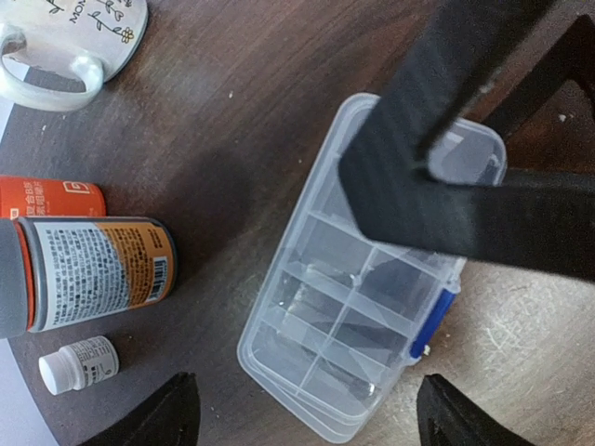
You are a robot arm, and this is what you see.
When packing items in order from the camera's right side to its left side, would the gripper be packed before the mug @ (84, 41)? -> yes
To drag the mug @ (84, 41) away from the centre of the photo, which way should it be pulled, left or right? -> left
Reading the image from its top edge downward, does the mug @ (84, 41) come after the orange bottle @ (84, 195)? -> no
